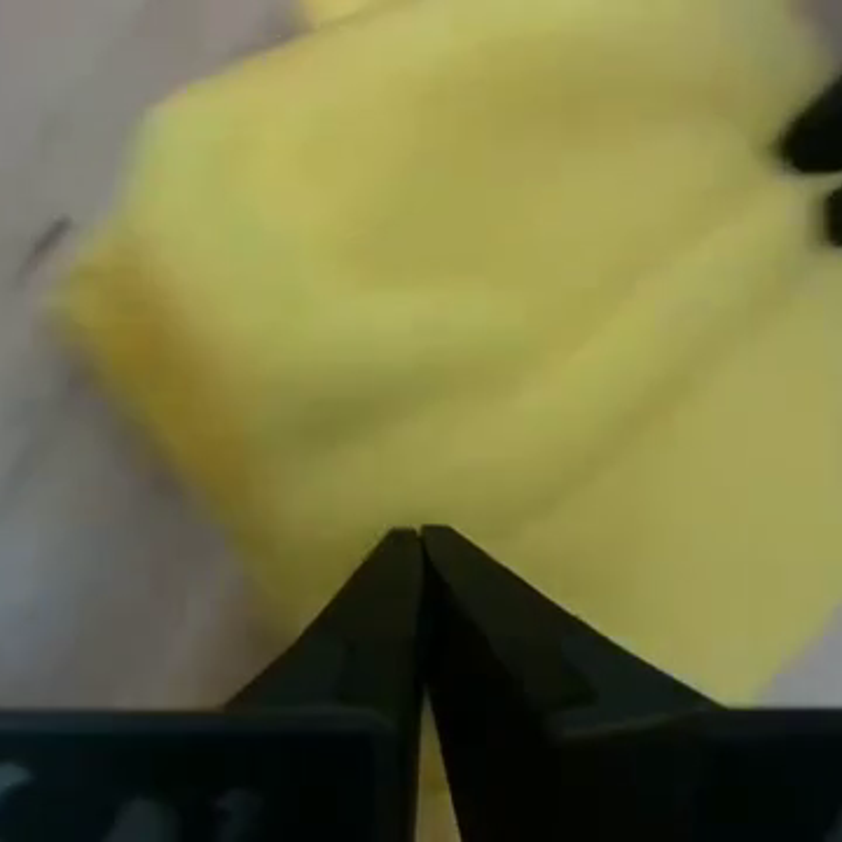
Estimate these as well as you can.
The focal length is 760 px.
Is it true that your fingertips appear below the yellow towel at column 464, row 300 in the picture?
yes
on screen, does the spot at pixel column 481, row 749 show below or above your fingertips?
below
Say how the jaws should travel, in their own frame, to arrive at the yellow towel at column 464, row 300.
0.4 inches to the right, 1.2 inches up and 1.3 inches forward
